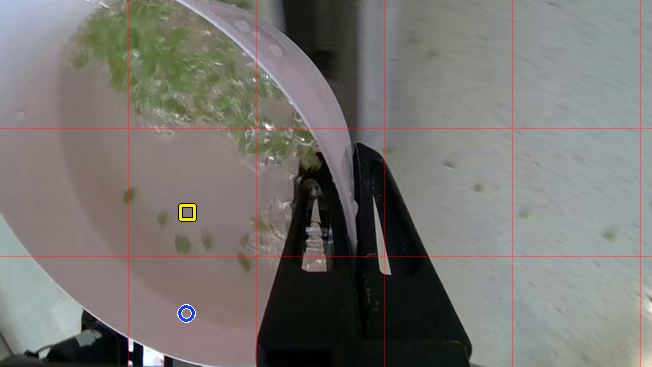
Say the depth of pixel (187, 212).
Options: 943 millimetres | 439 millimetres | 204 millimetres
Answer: 204 millimetres
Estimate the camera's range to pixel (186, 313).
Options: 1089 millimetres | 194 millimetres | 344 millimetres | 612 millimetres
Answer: 194 millimetres
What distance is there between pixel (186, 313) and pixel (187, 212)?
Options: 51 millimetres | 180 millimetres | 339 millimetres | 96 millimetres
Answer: 51 millimetres
